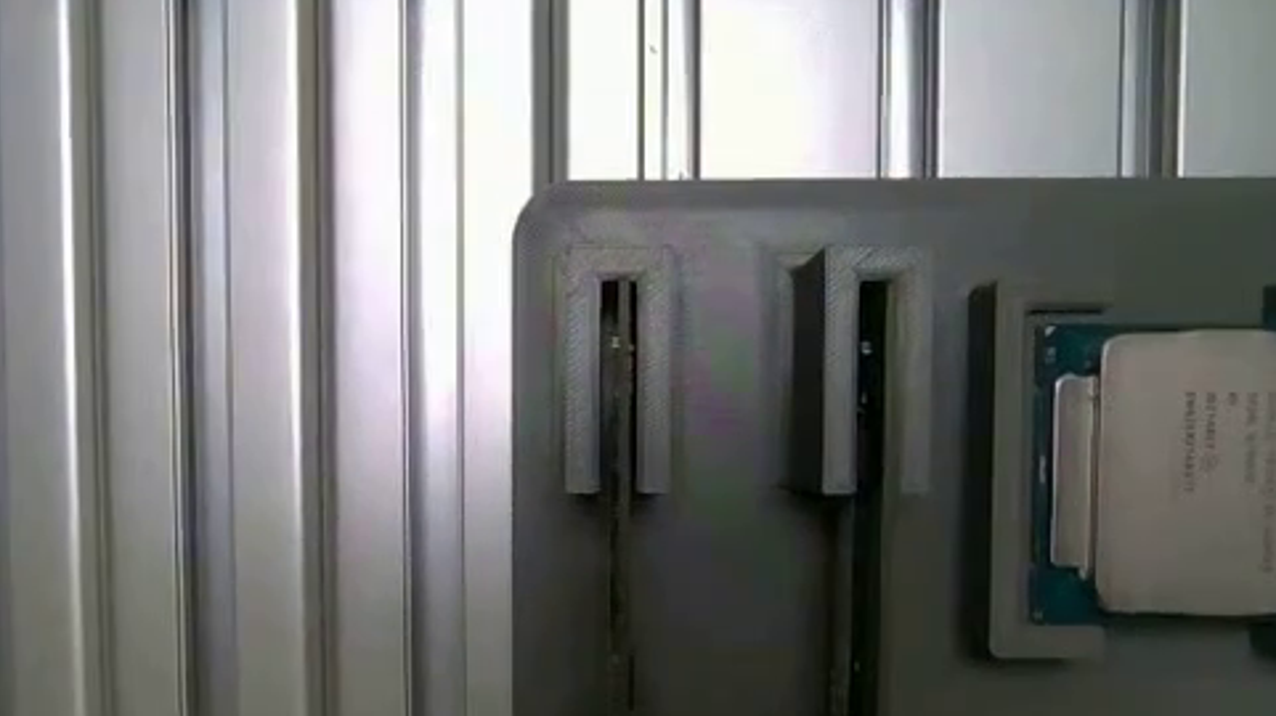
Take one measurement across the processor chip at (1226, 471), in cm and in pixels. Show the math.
Actual span ≈ 4.2 cm
Edge pixels: (1223, 612), (1230, 328)
Span in the image = √((1230 − 1223)² + (612 − 328)²) = 284 px
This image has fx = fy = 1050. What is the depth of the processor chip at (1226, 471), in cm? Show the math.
Distance = focal length × actual span ÷ span in the image = 1050 × 4.2 ÷ 284 = 15.5 cm
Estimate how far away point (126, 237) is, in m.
0.182
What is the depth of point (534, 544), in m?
0.172
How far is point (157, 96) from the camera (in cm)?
18.1
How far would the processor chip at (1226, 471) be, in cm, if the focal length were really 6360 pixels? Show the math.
Distance = focal length × actual span ÷ span in the image = 6360 × 4.2 ÷ 284 = 94.1 cm
